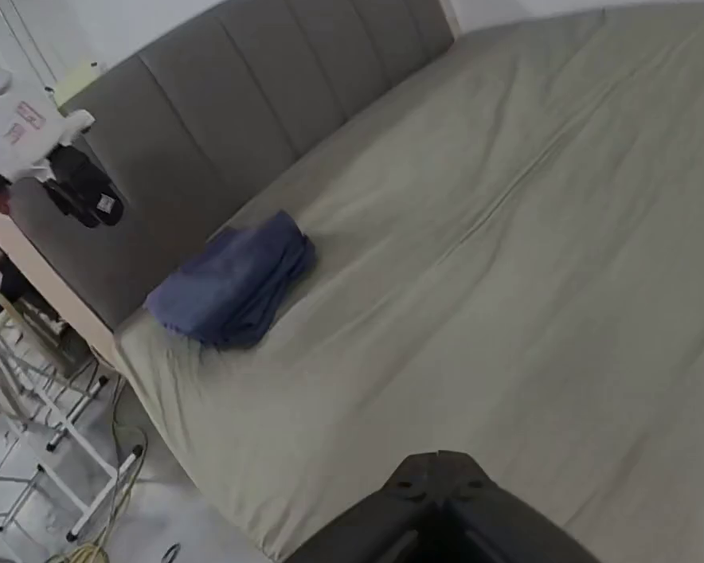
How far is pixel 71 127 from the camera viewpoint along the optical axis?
0.428 m

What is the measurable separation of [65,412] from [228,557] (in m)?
1.349

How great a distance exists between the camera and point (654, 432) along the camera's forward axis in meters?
0.212

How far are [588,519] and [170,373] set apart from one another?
18.81 inches

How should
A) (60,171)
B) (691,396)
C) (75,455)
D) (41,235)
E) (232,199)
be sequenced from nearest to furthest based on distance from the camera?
(691,396) → (60,171) → (41,235) → (232,199) → (75,455)

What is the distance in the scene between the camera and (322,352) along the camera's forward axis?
0.416m

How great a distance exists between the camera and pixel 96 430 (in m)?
1.467

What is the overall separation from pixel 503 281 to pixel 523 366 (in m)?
0.092

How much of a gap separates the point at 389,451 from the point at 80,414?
5.922 feet

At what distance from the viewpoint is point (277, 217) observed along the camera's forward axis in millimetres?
555

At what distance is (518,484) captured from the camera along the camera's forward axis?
0.239 metres

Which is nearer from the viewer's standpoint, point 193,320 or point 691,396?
point 691,396

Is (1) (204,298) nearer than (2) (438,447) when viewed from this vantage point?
No

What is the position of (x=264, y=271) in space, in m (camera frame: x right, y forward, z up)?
(-0.100, 0.514, 0.011)

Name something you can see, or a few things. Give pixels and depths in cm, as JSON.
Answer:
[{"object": "shirt", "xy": [237, 293], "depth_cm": 49.5}]

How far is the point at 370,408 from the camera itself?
0.339 meters

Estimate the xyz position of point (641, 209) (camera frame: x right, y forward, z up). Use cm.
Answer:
(25.2, 33.7, 6.4)

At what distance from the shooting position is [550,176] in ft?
1.429
